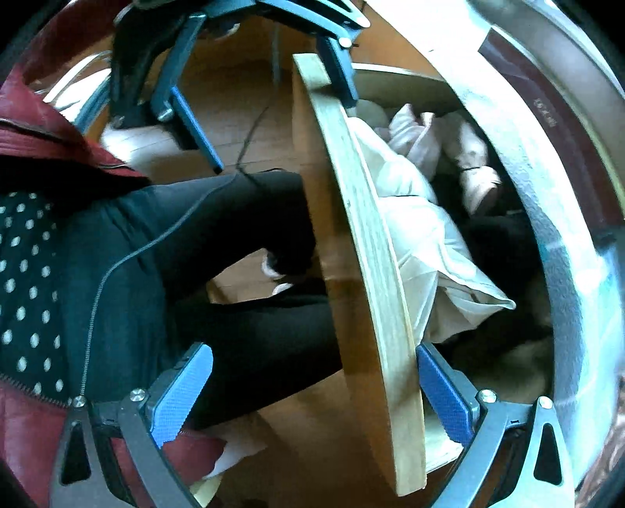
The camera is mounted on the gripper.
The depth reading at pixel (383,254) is 10 cm.
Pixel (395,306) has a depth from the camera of 10 cm.
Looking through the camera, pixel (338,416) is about 75 cm away.
